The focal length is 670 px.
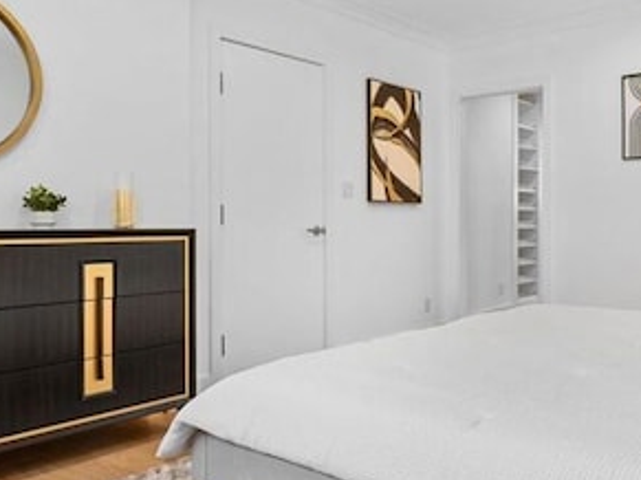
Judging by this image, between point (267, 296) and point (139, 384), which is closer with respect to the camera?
point (139, 384)

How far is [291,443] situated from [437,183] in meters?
4.00

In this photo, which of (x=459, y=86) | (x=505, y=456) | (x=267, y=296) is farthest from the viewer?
(x=459, y=86)

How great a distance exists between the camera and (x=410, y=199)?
208 inches

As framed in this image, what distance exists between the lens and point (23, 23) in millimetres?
3241

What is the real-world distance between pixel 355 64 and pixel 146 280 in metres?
2.43

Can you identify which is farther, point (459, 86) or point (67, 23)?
point (459, 86)

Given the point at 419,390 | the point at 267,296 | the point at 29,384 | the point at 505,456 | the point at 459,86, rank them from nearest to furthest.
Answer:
the point at 505,456 < the point at 419,390 < the point at 29,384 < the point at 267,296 < the point at 459,86

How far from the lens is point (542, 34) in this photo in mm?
4889

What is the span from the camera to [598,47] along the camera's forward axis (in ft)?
15.0

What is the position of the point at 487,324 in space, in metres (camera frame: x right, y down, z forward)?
(0.72, 0.36, 2.80)

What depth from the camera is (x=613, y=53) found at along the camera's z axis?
4.47 metres

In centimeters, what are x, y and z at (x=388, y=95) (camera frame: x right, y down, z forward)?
(54, -111, 510)

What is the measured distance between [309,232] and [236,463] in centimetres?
267

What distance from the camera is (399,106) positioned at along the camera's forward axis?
5.20m

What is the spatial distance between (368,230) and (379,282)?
1.38 feet

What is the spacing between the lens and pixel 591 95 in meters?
4.62

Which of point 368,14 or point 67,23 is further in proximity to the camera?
point 368,14

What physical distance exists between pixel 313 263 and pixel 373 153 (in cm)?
99

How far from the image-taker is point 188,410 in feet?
7.07

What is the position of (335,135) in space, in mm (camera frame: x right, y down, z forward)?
(133, -745, 4768)

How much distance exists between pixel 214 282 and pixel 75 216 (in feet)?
3.03

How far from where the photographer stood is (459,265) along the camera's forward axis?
5.54 m
